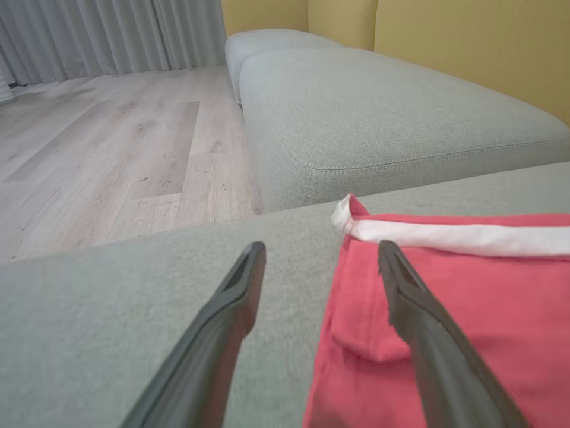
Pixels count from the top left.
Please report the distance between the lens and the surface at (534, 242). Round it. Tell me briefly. Depth: 6 inches.
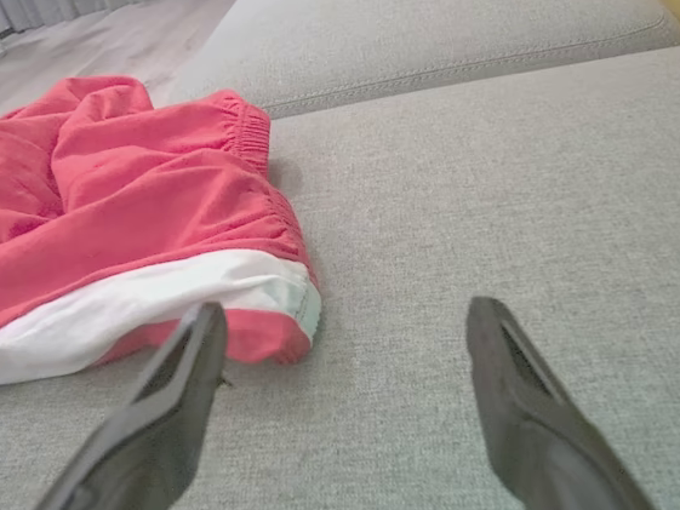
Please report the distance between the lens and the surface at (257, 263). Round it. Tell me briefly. Depth: 8 inches.
